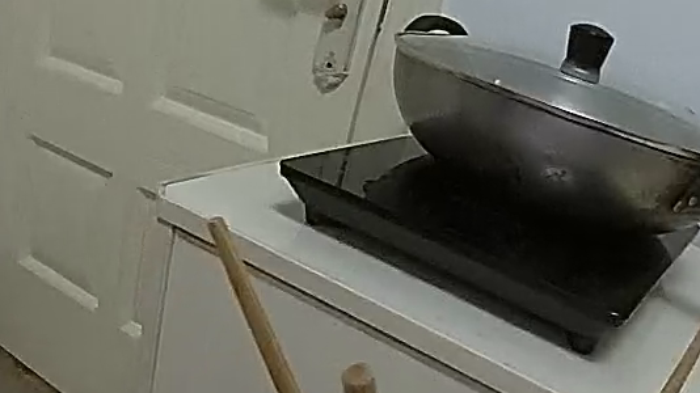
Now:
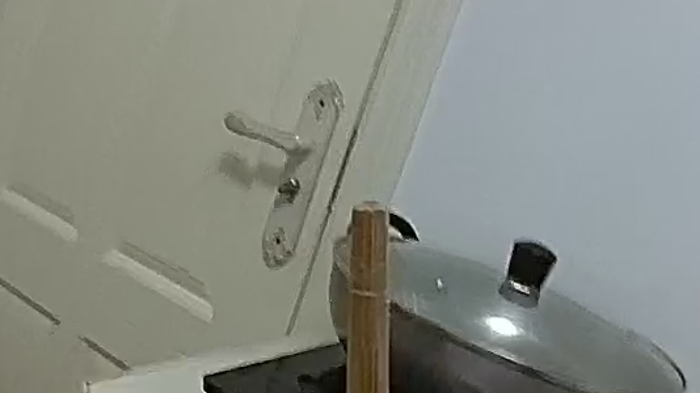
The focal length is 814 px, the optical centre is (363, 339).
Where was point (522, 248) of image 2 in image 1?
[579, 30]
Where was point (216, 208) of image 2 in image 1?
[263, 42]
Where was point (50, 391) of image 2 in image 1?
[109, 246]
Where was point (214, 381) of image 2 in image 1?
[291, 165]
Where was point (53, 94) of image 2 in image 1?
out of view
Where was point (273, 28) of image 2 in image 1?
out of view
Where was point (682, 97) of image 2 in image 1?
out of view
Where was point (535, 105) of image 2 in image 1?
out of view
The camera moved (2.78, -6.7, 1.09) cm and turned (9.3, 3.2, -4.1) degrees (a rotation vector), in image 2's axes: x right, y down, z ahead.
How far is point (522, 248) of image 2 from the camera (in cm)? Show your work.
Same point in image 1: (579, 30)
Lens distortion: too large to triangulate
Depth ≈ 66.1 cm
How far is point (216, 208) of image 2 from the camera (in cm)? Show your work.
Same point in image 1: (263, 42)
Lens distortion: too large to triangulate
Depth ≈ 112.3 cm
